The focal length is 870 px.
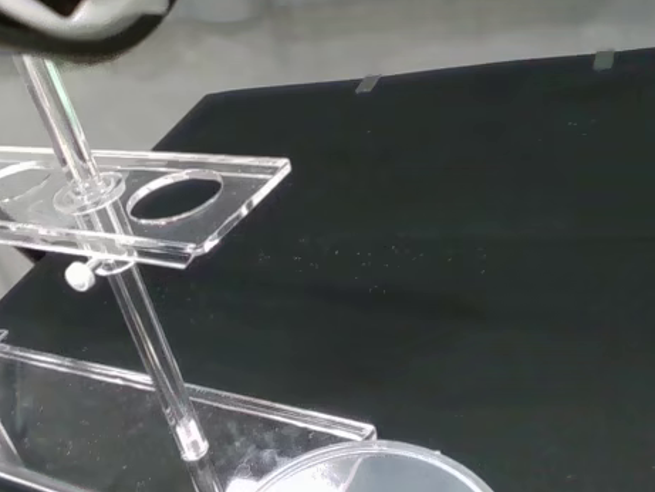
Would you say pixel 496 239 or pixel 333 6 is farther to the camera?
pixel 333 6

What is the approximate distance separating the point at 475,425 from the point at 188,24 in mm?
885

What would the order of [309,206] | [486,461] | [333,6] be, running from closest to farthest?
[486,461]
[309,206]
[333,6]

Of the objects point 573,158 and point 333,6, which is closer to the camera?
point 573,158

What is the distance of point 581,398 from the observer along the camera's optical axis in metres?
0.492

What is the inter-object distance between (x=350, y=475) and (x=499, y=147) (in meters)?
0.507

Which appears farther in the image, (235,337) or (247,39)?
(247,39)

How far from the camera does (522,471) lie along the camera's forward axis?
0.460 meters

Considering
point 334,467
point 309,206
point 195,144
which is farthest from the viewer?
point 195,144

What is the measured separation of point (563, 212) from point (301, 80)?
0.643 meters

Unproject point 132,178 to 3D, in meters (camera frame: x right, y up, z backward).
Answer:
(-0.094, 0.033, -0.416)

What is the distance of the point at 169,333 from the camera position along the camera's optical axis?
0.635 meters

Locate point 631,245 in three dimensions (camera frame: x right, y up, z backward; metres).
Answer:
(0.206, 0.001, -0.598)

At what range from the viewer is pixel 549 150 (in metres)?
0.732

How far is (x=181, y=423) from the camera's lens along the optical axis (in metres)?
0.501

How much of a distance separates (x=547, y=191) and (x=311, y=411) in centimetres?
27.4

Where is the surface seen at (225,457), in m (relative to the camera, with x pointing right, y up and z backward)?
(-0.060, -0.124, -0.514)

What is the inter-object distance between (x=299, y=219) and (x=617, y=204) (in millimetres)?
252

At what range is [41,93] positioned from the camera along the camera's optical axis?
1.305 feet

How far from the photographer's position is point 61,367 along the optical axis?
2.068 ft

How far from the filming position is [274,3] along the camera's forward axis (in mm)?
1163

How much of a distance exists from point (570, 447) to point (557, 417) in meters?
0.022

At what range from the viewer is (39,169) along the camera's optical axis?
43.8cm
